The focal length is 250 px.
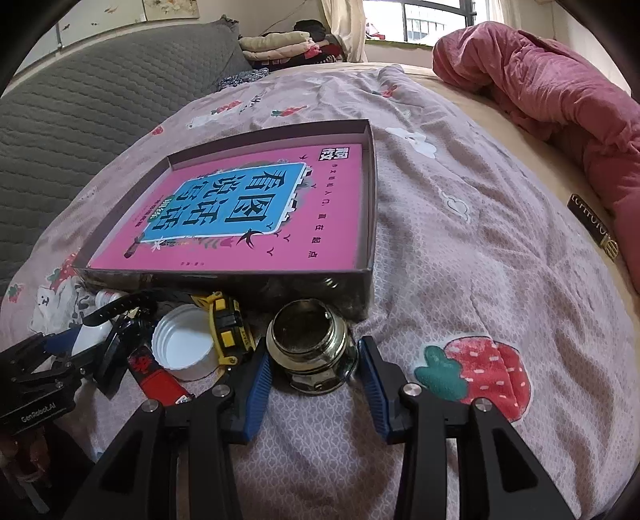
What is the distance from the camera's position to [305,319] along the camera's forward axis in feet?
0.35

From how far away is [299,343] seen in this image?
10.0 centimetres

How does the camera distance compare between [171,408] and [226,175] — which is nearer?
[171,408]

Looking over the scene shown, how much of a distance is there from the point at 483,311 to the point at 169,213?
293mm

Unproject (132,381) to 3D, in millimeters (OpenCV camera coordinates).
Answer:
(-127, 69, 121)

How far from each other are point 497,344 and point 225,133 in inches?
19.39

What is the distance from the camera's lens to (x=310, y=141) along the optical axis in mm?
260

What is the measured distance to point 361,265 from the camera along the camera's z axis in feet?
0.46

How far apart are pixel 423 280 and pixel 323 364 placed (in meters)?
0.07

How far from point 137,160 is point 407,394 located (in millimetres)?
644

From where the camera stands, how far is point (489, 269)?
133 millimetres

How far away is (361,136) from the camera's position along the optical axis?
0.801 feet

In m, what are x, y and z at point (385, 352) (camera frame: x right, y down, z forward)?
(0.034, 0.036, 0.114)

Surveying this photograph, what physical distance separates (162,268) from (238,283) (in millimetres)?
103

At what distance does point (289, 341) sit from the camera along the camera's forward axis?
0.10m

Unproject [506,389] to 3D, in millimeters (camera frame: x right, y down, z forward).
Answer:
(94, 55, 87)

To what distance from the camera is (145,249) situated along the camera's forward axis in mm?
196

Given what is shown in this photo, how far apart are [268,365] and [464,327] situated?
10.0cm

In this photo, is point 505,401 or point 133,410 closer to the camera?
point 505,401

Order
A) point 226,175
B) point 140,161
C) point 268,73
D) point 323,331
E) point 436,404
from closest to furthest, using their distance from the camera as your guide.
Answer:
1. point 436,404
2. point 323,331
3. point 226,175
4. point 140,161
5. point 268,73

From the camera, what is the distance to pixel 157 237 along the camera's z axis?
0.20m

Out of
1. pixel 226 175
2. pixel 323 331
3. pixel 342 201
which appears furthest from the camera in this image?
pixel 226 175

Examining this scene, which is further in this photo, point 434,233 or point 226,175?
point 226,175
